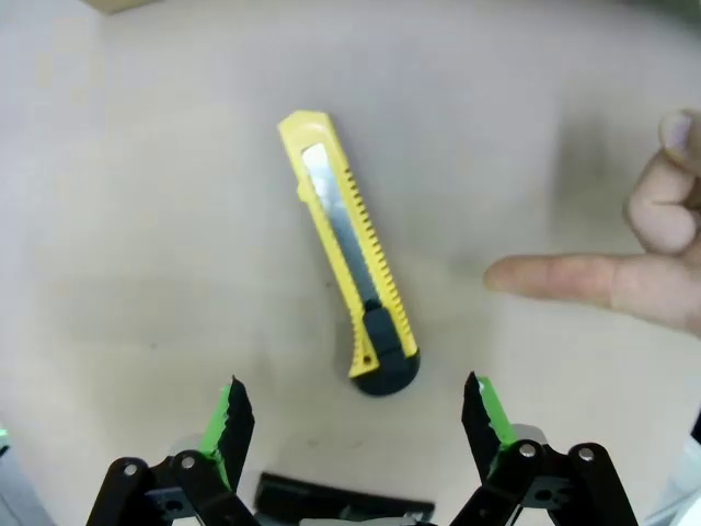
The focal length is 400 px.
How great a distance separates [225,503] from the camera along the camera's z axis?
0.253 feet

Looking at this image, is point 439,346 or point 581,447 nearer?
point 581,447

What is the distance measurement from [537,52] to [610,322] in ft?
0.530

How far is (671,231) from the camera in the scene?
11.1 centimetres

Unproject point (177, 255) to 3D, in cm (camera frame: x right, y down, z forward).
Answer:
(-8.6, -0.8, 18.6)

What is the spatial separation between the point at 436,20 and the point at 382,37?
28 mm

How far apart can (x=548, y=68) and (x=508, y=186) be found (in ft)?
0.221

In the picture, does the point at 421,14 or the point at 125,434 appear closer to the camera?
the point at 421,14

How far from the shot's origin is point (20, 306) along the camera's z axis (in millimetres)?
189

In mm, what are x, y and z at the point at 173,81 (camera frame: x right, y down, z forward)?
(-84, -91, 163)

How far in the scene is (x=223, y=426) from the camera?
0.111m

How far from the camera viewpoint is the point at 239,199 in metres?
0.180

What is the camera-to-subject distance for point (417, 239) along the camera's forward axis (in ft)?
0.621

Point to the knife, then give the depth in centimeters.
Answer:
[348,253], 18.0 centimeters

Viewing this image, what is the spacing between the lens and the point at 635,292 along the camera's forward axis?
116 mm

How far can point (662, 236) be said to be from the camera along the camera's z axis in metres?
0.115

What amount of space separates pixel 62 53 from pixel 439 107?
20.2 centimetres

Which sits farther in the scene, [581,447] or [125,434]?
[125,434]
